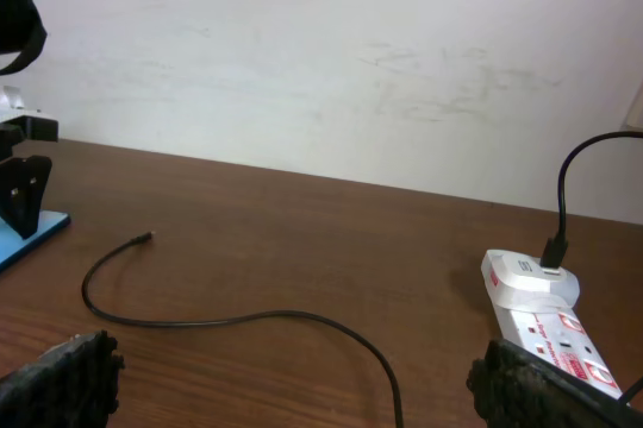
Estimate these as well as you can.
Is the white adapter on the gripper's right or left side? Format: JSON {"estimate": "right"}
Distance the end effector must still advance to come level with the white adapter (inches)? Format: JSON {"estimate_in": 7.9}
